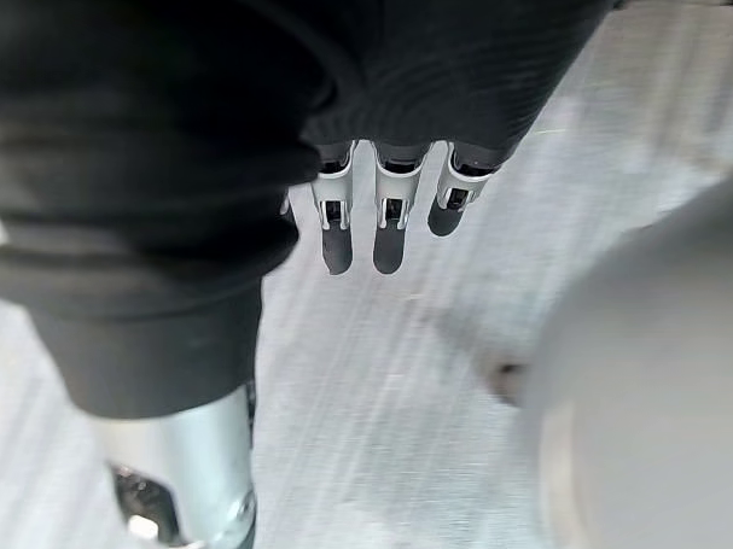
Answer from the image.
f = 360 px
Give me the range from the camera to point (x=448, y=122).

About 7 cm

From the camera's point of view, is point (x=329, y=381) more than 24 cm away? Answer yes or no.

Yes

Need to know if point (x=467, y=77) is further from the camera than point (x=533, y=250). Answer yes or no.

No

Can you see whether point (x=676, y=170) or point (x=245, y=375) is farther from the camera?

Point (x=676, y=170)

How far from the camera would you say point (x=522, y=500) is?

About 48 cm

